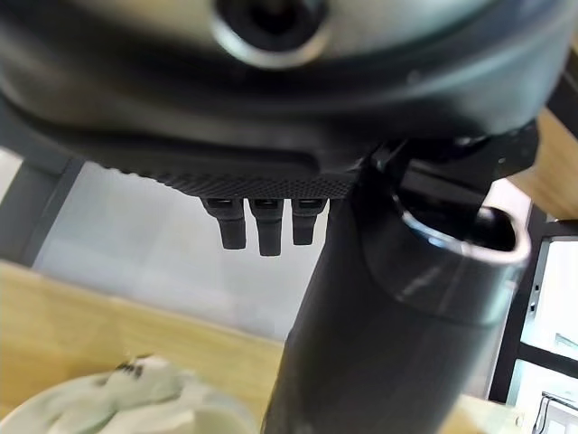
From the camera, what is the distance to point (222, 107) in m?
0.05

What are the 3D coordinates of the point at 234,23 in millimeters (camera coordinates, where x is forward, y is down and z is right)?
(46, -34, -11)

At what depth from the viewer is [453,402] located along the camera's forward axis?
7.0 cm

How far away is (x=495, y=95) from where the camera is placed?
52mm

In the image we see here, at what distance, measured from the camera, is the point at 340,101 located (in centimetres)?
5.2

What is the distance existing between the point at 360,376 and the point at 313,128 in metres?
0.06

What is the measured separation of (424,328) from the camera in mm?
59

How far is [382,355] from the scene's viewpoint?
6.4 centimetres

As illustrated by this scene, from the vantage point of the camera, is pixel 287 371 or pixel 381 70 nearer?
pixel 381 70

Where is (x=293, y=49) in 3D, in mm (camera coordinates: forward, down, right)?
(49, -32, -1)

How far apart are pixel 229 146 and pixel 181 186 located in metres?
0.03

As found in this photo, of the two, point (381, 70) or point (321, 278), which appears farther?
point (321, 278)

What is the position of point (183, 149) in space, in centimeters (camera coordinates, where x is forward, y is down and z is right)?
(6.0, -1.7, -2.6)

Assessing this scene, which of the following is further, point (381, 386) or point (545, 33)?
point (381, 386)

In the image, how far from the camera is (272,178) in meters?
0.08

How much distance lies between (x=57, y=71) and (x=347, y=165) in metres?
0.06

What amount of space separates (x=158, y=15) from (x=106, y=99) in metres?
0.02

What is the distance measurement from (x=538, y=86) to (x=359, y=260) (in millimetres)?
50

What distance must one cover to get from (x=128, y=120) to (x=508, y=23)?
0.233 feet

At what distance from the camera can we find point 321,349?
0.237 ft

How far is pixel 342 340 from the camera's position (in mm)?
68
